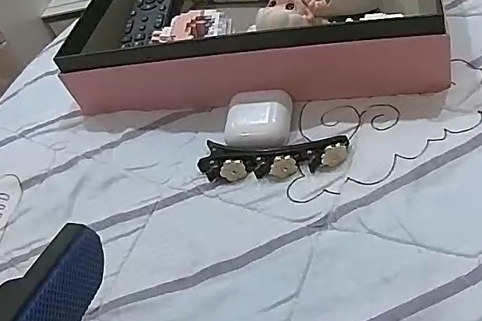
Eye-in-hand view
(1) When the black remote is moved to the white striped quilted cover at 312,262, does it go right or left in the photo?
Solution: right
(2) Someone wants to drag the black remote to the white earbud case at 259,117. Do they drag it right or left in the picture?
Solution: right
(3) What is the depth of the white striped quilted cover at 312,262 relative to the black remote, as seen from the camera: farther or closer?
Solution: closer
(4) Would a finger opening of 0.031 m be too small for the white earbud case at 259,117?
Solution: yes
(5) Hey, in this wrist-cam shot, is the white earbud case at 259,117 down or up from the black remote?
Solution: down
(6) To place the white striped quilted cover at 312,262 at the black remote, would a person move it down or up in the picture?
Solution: up
